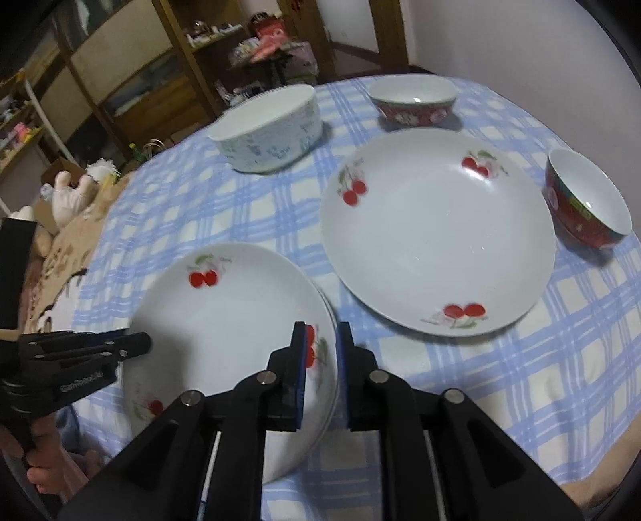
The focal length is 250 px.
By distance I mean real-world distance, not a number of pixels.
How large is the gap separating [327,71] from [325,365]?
6.966 feet

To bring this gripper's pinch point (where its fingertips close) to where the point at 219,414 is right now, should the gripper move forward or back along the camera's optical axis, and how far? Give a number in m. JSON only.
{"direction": "back", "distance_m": 0.065}

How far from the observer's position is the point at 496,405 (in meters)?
0.108

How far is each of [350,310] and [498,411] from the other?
0.128 m

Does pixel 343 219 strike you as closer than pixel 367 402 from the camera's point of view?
No

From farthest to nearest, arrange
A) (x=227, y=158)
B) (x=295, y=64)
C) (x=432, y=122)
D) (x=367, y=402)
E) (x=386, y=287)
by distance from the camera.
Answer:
(x=295, y=64), (x=227, y=158), (x=432, y=122), (x=386, y=287), (x=367, y=402)

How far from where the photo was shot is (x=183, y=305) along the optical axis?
19.3cm

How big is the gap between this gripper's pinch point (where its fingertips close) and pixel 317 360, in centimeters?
2.1

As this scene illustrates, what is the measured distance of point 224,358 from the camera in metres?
0.167

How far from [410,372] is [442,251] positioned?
9.0cm

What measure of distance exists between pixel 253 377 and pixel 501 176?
0.237m

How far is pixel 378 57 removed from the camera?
146.2 cm

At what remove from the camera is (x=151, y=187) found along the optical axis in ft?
1.240

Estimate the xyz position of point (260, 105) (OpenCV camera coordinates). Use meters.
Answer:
(-0.090, -0.244, 0.311)

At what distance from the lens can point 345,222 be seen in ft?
0.629

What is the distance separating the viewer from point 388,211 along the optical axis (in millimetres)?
197

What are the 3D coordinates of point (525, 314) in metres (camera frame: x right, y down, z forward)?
(0.144, 0.034, 0.126)

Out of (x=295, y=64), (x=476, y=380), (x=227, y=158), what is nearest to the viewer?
(x=476, y=380)

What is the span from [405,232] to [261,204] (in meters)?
0.147

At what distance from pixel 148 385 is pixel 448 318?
232mm

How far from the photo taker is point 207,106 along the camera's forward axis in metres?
1.100

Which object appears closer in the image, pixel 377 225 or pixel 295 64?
pixel 377 225

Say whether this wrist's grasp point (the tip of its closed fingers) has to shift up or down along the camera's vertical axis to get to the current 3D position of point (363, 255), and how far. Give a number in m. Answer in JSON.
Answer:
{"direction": "up", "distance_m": 0.044}

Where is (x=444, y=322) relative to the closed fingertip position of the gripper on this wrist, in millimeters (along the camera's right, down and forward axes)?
(74, -2, 3)

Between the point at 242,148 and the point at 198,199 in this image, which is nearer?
the point at 242,148

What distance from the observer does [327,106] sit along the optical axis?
345 millimetres

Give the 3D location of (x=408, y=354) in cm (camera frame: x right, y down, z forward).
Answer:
(5.5, 5.5, 14.1)
